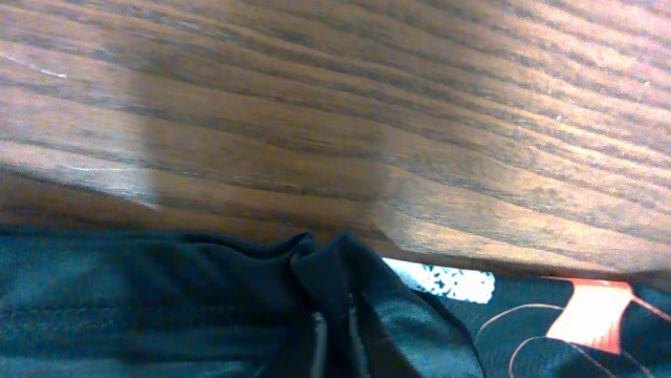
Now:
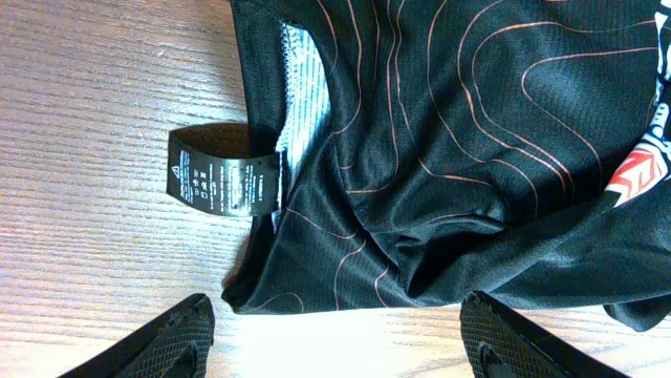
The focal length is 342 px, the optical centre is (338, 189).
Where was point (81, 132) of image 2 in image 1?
out of view
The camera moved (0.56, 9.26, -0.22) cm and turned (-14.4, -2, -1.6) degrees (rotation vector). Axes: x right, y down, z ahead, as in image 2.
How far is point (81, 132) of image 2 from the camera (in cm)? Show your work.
Same point in image 1: out of view, so can't triangulate
Depth by eye: about 13.3 cm
